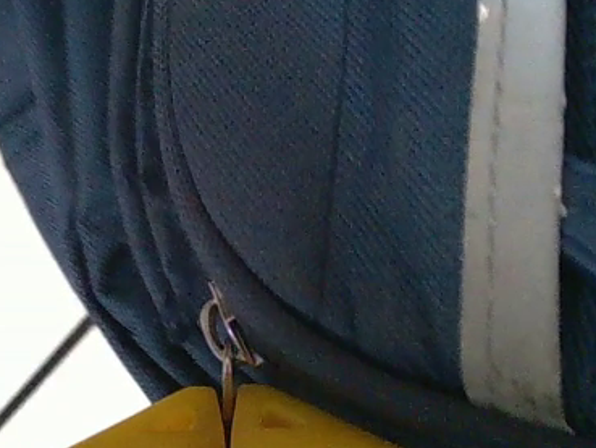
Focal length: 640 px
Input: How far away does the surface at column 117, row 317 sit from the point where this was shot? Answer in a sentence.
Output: Seen from the camera, the surface at column 117, row 317 lies at a depth of 0.127 m.
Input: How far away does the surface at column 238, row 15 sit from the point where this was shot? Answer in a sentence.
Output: Seen from the camera, the surface at column 238, row 15 lies at a depth of 0.093 m.
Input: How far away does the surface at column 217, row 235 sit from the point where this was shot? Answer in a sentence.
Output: Seen from the camera, the surface at column 217, row 235 lies at a depth of 0.094 m.
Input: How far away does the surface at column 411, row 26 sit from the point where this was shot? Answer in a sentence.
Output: Seen from the camera, the surface at column 411, row 26 lies at a depth of 0.089 m.
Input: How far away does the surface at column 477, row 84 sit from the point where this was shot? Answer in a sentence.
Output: Seen from the camera, the surface at column 477, row 84 lies at a depth of 0.088 m.
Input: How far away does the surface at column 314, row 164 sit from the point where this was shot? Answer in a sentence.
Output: Seen from the camera, the surface at column 314, row 164 lies at a depth of 0.091 m.
